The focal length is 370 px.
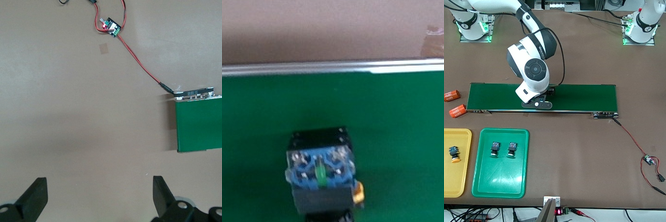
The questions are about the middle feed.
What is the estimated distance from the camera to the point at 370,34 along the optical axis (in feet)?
0.88

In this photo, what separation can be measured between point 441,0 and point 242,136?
0.542ft

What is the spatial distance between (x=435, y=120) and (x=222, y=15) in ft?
0.53

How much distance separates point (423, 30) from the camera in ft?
0.88

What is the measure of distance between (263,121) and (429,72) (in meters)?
0.10

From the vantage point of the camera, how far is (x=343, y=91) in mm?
211

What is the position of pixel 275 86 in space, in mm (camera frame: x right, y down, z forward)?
(-31, -14, 210)

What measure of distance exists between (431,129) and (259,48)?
13.6 centimetres

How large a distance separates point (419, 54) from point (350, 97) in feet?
0.29

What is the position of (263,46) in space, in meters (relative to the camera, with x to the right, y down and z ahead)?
(-0.050, -0.046, 0.272)

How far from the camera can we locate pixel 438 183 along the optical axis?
0.748ft

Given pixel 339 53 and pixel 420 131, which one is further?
pixel 339 53

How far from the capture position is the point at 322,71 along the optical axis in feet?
0.68

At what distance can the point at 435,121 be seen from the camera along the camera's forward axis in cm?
21.5

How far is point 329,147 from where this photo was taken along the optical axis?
190mm

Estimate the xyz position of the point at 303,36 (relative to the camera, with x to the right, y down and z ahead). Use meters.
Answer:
(-0.021, -0.054, 0.270)

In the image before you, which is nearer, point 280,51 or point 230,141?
point 230,141

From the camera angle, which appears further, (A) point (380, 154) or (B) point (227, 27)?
(B) point (227, 27)

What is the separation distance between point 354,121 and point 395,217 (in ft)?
0.23

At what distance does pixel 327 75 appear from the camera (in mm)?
208

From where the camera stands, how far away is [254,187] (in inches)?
9.06
